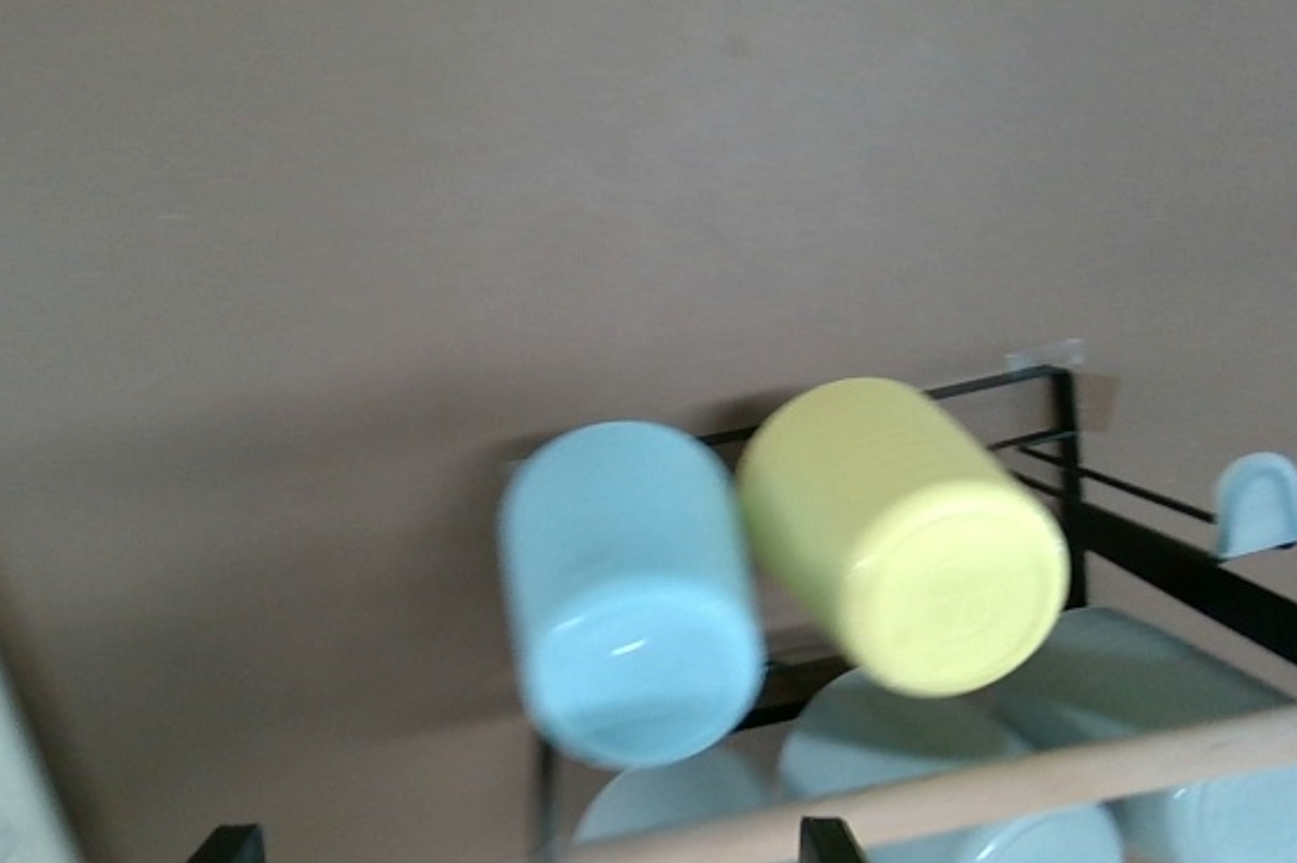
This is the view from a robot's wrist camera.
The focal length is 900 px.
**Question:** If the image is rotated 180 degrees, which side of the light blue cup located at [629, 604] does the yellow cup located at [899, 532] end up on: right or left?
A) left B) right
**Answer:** A) left

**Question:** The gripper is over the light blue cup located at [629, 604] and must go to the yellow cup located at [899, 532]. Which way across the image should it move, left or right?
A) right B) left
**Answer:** A) right

